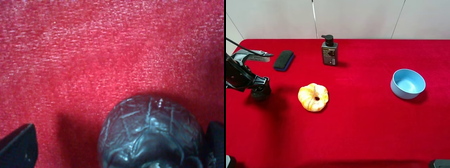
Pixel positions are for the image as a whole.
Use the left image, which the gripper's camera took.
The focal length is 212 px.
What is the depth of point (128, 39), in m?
0.139
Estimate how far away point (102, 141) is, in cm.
11.5
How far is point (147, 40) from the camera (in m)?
0.139
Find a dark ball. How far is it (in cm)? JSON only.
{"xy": [150, 137], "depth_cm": 10.0}
